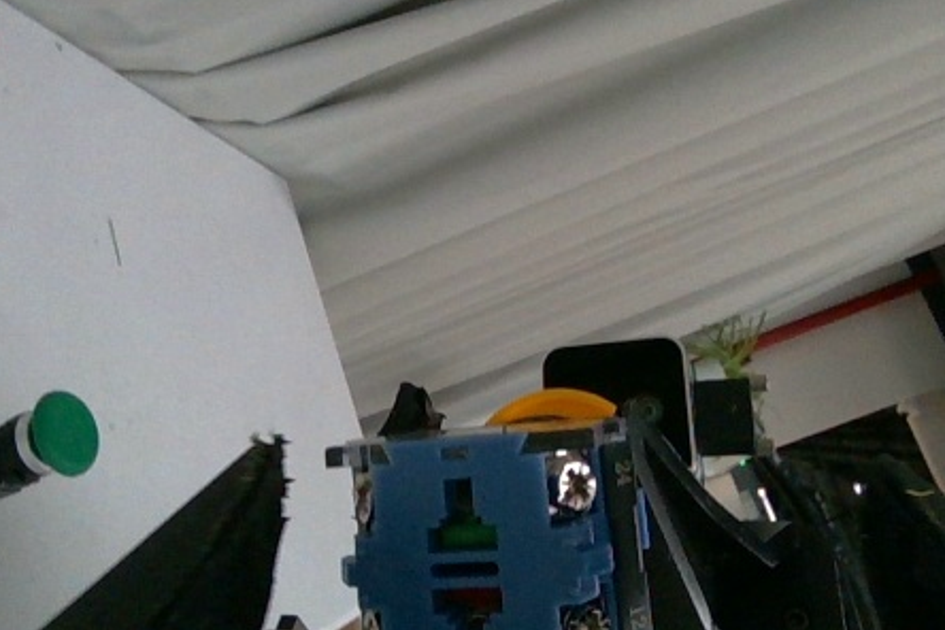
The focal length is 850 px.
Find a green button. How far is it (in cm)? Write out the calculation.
Location: (62, 422)
Opposite edges: (64, 392), (64, 473)
Apparent size = 473 - 392 = 81 px
Actual size ≈ 3.5 cm
Depth = focal length * actual size / apparent size = 850 * 3.5 / 81 = 36.7 cm
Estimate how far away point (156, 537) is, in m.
0.081
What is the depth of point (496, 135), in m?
0.899
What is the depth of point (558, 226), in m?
1.097
